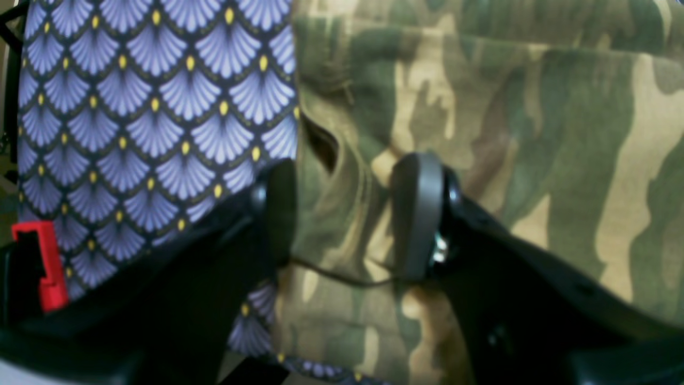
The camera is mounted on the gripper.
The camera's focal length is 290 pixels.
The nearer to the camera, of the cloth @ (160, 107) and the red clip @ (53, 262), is the cloth.
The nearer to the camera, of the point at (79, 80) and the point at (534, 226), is the point at (534, 226).
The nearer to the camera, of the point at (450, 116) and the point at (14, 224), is the point at (450, 116).
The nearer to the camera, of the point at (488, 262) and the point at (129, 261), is the point at (488, 262).
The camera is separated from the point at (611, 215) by 10.3 centimetres.
